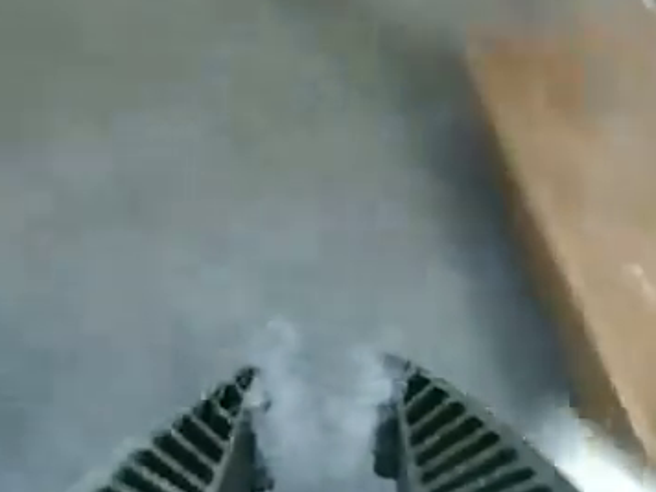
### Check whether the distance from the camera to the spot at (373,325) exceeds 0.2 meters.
yes

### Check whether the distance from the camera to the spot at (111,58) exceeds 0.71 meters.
no

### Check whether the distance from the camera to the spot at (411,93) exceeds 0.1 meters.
yes

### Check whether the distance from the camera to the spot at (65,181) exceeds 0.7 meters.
no

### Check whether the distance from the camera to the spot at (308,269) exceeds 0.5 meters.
no

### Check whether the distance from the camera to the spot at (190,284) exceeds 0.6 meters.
no

